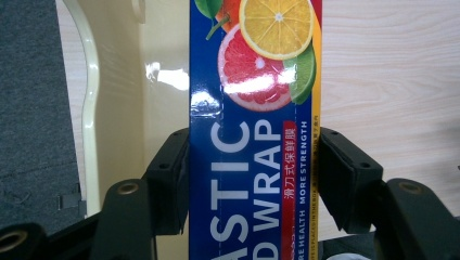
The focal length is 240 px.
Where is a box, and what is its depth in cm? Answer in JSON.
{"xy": [256, 37], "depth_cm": 8.9}
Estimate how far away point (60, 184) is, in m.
0.946
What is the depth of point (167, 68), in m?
0.339
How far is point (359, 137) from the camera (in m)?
0.399
